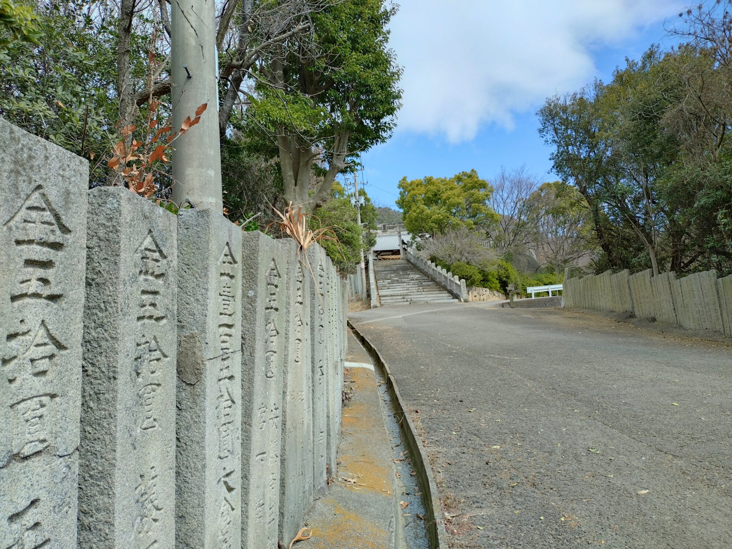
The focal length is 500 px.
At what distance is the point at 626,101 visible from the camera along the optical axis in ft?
46.2

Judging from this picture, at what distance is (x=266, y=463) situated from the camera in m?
2.36

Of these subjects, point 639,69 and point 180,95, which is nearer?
point 180,95

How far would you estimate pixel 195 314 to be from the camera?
1.80 m

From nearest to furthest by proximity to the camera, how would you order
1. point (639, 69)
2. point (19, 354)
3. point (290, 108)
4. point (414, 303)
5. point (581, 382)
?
point (19, 354) < point (581, 382) < point (290, 108) < point (639, 69) < point (414, 303)

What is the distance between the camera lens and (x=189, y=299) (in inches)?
70.9

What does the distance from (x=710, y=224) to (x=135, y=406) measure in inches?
497

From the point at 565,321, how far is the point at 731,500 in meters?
12.6

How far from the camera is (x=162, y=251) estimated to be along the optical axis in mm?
1582

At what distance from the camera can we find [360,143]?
1385 cm

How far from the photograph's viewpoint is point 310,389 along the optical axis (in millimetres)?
3301

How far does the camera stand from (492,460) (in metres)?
4.40

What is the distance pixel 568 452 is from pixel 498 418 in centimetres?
114

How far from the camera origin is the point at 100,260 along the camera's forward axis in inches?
53.3

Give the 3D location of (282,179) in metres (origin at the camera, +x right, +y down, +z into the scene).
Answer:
(-2.39, -2.69, 14.25)

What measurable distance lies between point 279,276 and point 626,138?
46.5 ft

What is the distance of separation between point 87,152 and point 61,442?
3579 mm

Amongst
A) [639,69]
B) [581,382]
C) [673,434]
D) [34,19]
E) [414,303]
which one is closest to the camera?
[34,19]

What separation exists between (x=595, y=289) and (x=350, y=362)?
12.0 m

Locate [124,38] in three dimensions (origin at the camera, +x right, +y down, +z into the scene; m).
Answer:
(-2.50, -2.44, 5.18)

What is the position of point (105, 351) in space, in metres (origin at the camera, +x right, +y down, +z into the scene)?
(-0.70, 0.21, 1.35)

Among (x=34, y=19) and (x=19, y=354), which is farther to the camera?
(x=34, y=19)
